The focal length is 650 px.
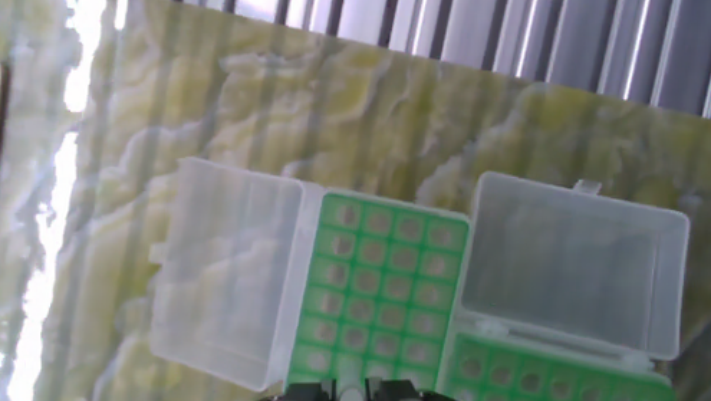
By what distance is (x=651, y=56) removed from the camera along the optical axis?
1.573 feet

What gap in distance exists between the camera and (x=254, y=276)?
0.496 meters

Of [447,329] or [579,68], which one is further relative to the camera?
[579,68]

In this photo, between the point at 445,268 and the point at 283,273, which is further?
the point at 283,273

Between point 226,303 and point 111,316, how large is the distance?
9.2cm

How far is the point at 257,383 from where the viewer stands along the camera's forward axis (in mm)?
497

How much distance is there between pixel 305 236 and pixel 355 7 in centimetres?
17.5

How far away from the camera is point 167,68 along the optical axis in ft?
1.625

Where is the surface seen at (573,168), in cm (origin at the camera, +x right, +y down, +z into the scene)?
(16.2, -2.3, 48.2)

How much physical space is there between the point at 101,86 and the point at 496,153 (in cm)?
30.3

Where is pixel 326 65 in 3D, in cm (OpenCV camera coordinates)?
(-2.2, -10.1, 48.8)

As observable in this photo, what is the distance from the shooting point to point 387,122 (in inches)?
19.21

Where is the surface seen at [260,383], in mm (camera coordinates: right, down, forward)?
(-73, 140, 497)

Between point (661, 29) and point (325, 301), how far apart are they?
0.324 meters

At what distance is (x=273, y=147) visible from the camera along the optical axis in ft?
1.618

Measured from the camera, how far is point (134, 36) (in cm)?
49.6

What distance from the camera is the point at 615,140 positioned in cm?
47.9

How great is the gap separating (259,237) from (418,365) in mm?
185

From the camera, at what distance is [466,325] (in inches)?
14.24

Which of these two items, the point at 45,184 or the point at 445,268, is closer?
the point at 445,268

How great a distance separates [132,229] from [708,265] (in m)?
0.434
